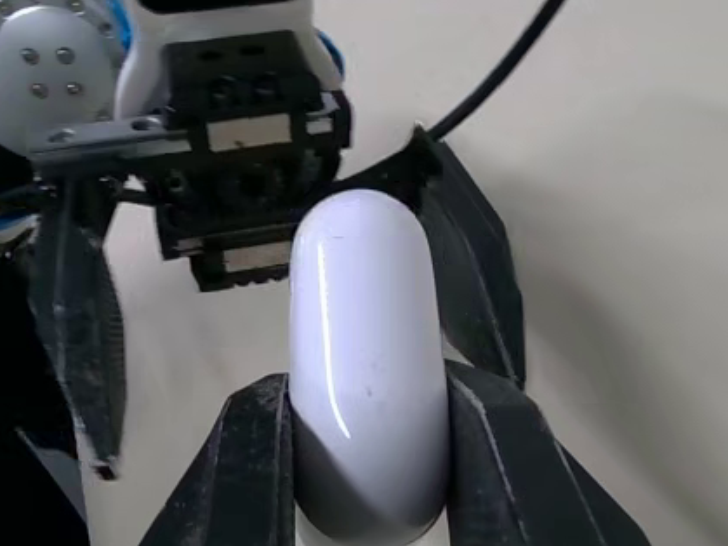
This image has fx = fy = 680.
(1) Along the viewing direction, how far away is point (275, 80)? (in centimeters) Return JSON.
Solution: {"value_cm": 15.8}
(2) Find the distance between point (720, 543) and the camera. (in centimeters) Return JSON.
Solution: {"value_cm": 16.7}
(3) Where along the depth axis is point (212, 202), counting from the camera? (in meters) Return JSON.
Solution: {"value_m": 0.167}
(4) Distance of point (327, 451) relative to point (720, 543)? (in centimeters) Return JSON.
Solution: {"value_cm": 13.6}
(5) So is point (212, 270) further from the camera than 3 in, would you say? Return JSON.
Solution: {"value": true}
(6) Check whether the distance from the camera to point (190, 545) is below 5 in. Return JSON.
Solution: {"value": true}
